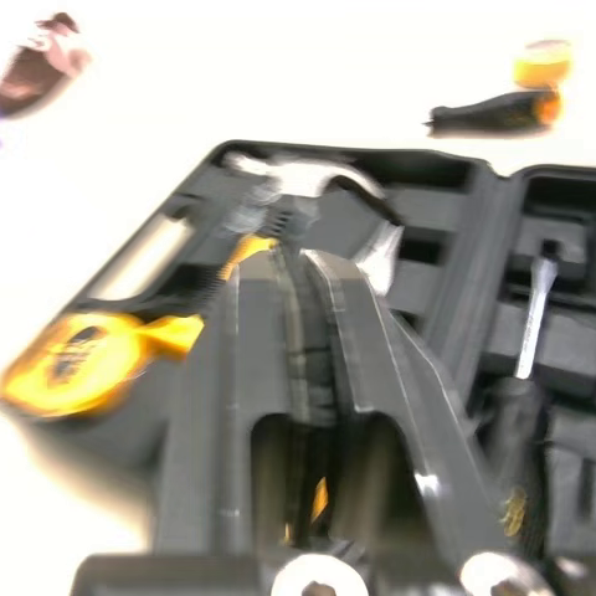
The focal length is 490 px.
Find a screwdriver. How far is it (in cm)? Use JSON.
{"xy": [515, 433], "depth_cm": 17.6}
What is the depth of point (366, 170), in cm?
28.4
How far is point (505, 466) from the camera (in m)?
0.17
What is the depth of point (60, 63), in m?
0.55
